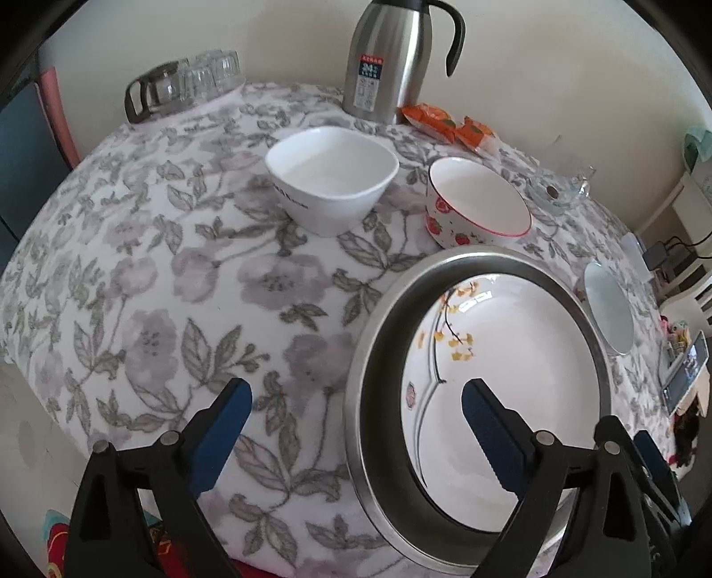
Tell me how far into the scene pixel (522, 489) sits, measured from the camera.
Answer:
About 5.6 centimetres
How far is pixel (557, 320) from me, looking through this camera?
Answer:
About 17.9 centimetres
Estimate depth: pixel (259, 465).
Answer:
About 15.8 centimetres
For this image, determine the depth of pixel (547, 161).
Answer:
About 29.6 centimetres
